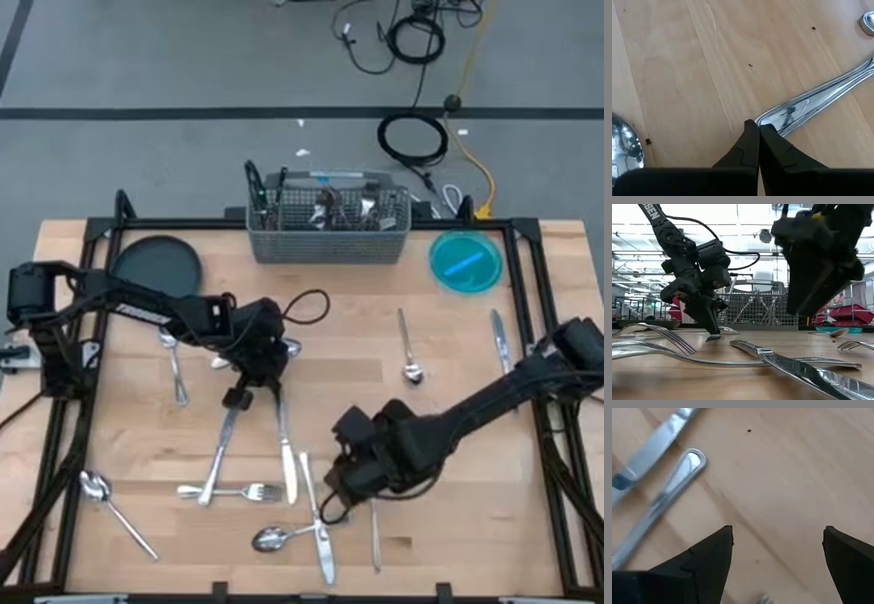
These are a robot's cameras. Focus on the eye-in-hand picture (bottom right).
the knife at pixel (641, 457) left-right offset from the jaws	left: 0.110 m
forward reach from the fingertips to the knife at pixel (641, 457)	0.064 m
